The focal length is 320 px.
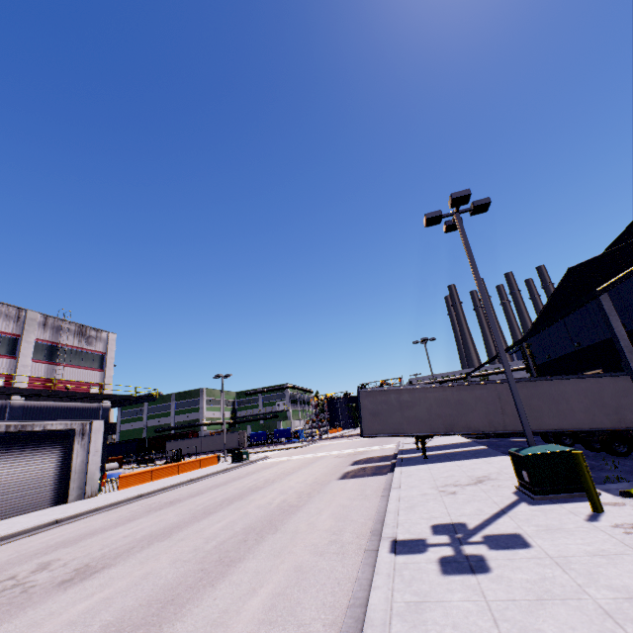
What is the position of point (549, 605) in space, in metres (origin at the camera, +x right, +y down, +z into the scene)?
(2.91, 3.62, 3.96)

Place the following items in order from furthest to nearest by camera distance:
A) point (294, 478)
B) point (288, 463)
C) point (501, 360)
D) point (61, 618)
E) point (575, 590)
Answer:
point (288, 463), point (294, 478), point (501, 360), point (61, 618), point (575, 590)

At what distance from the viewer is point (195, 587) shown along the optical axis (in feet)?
21.0

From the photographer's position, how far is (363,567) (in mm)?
6133

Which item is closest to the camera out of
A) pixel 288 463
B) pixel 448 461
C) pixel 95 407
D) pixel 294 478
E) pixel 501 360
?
pixel 501 360

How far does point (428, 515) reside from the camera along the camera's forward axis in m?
7.99

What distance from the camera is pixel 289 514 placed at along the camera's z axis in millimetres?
10961

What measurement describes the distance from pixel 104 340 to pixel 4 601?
1223 inches

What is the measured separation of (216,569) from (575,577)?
685cm

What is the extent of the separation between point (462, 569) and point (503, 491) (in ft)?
17.3

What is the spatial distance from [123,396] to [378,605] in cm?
3301

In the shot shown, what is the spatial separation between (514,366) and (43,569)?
275 ft

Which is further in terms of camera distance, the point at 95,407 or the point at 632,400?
the point at 95,407

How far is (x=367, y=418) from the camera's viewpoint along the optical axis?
18812 mm

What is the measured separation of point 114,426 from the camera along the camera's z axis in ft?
102

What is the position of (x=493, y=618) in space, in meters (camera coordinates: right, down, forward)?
(2.15, 3.69, 3.86)

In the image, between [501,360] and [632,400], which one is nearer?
[501,360]

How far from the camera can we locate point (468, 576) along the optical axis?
4906mm

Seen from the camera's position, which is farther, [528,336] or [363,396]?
[363,396]

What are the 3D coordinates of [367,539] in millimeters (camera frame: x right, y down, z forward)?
(1242, 5439, 7719)

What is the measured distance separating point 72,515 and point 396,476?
51.1 feet

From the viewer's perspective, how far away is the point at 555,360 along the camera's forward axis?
26.3 m

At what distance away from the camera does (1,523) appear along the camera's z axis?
51.1 feet
